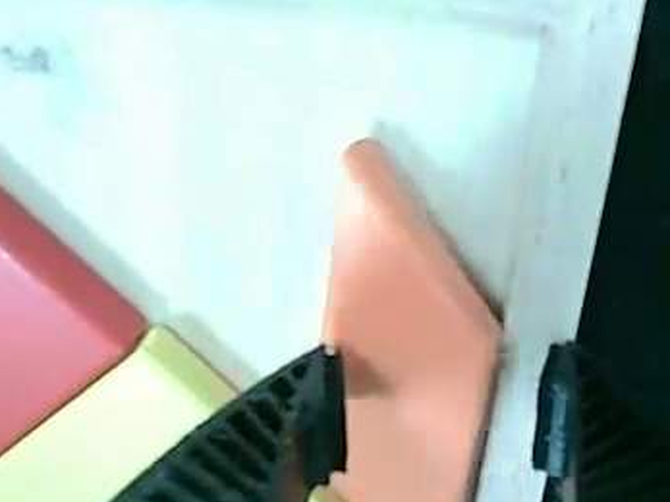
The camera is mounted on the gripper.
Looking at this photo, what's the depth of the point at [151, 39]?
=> roughly 0.114 metres
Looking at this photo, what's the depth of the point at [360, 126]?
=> roughly 0.116 metres
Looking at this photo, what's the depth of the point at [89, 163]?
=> roughly 0.123 metres
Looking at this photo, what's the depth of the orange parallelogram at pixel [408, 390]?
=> roughly 0.129 metres
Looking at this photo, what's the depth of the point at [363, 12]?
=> roughly 0.108 metres
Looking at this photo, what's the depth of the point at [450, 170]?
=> roughly 0.117 metres
